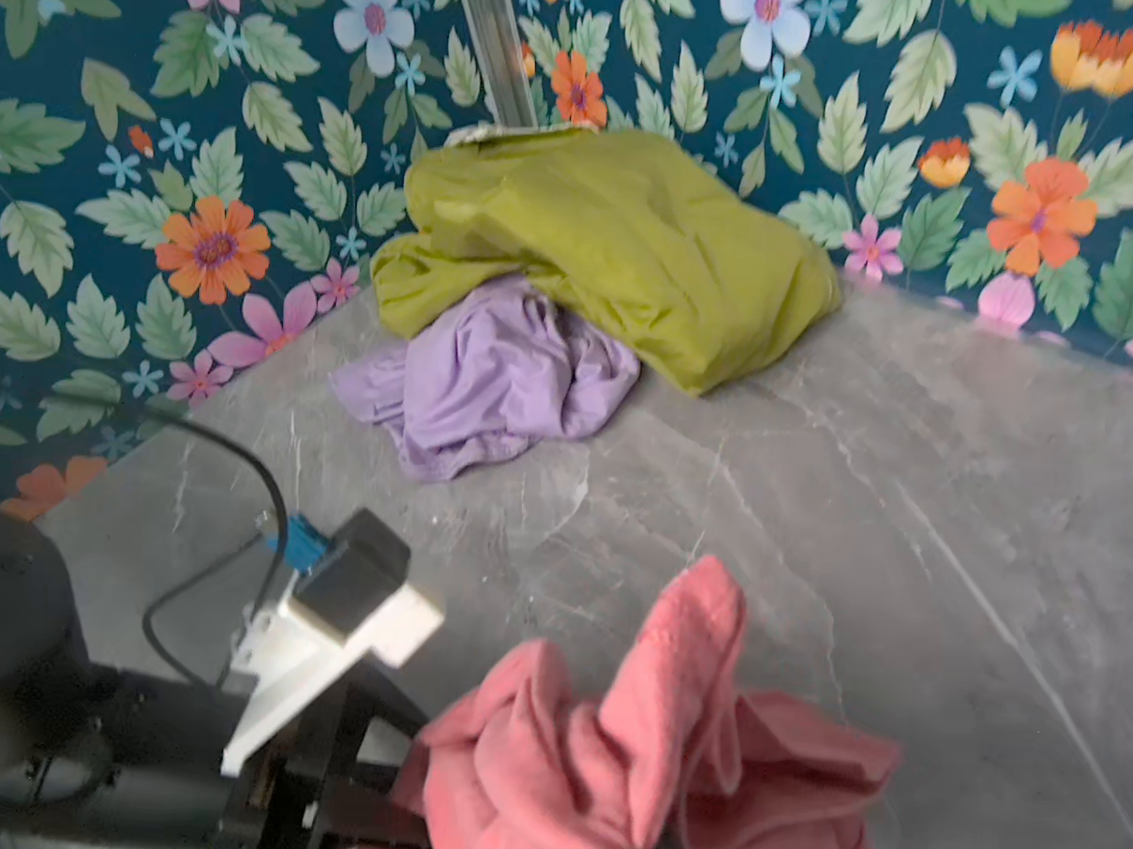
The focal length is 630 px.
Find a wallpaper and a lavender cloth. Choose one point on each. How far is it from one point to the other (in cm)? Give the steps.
Wallpaper: at (36, 174), depth: about 51.5 cm
Lavender cloth: at (511, 373), depth: about 49.8 cm
Difference in the image plane: about 42.2 cm
Depth difference = 51.5 - 49.8 = 1.7 cm
Distance = sqrt(difference in the image plane^2 + depth difference^2) = sqrt(42.2^2 + 1.7^2) = 42.2 cm
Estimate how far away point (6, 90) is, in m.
0.483
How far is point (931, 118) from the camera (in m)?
0.488
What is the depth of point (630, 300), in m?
0.449
